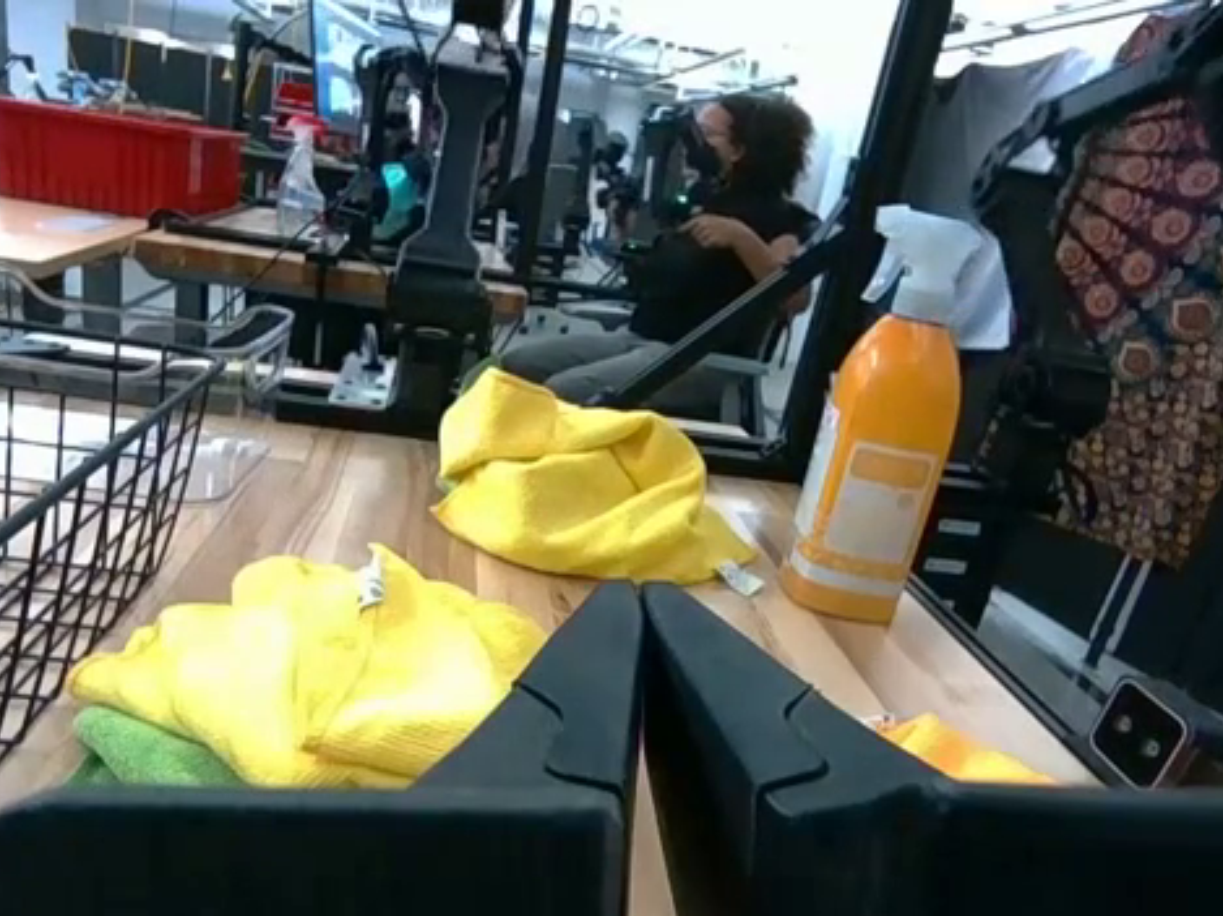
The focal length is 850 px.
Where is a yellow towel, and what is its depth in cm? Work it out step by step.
Pixel: (577, 481)
Edge pixels: (443, 449), (729, 528)
Size in the image = sqrt((729 - 443)^2 + (528 - 449)^2) = 297 px
Actual size: about 21.3 cm
Depth = focal length * actual size / size in the image = 850 * 21.3 / 297 = 61.0 cm
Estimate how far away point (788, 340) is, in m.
0.84
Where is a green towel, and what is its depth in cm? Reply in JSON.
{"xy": [136, 755], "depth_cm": 29.2}
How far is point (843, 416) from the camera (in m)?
0.53
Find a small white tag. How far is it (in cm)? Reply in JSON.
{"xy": [734, 572], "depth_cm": 59.1}
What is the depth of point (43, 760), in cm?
32.6
